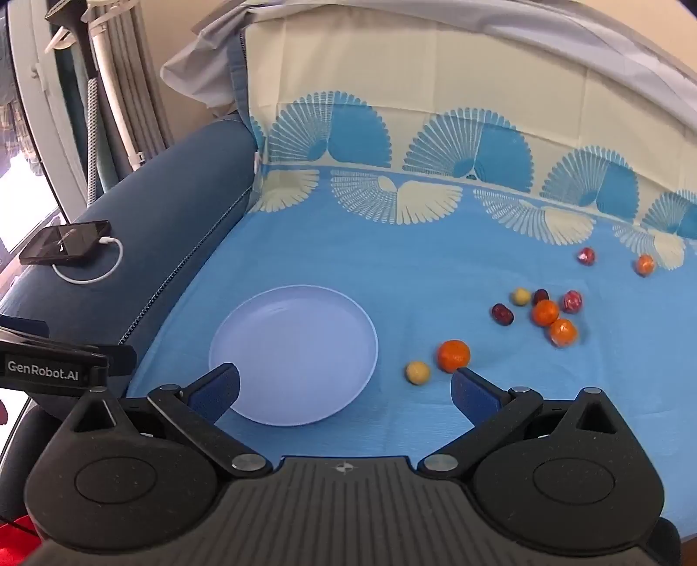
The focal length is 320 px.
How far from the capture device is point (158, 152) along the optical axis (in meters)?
0.893

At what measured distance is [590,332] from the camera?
0.366 metres

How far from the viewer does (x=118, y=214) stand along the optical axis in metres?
0.381

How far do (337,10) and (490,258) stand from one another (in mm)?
568

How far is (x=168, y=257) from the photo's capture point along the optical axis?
1.443 ft

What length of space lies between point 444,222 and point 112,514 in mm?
594

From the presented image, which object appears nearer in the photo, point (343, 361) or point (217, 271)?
point (343, 361)

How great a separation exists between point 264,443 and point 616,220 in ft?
2.647

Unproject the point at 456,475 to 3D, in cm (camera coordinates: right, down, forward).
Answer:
(2.1, 3.6, 5.4)

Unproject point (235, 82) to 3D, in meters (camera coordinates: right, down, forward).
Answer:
(-0.253, -0.476, 0.601)

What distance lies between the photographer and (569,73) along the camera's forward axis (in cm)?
42.4

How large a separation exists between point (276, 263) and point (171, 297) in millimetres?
177

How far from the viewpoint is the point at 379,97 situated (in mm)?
565

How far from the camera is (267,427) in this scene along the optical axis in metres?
0.320

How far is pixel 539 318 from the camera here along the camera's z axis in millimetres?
383

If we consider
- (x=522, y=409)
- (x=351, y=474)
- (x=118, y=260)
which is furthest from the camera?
(x=118, y=260)

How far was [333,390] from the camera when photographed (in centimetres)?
34.6

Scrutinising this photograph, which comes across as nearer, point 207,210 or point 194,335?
point 194,335

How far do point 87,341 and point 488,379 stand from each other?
0.480 m

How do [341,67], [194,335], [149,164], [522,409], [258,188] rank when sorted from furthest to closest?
[258,188]
[341,67]
[149,164]
[194,335]
[522,409]

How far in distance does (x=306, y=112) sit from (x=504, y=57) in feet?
1.393

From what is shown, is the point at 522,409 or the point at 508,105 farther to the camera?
the point at 508,105

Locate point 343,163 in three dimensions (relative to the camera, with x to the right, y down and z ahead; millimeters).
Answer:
(-7, -274, 659)
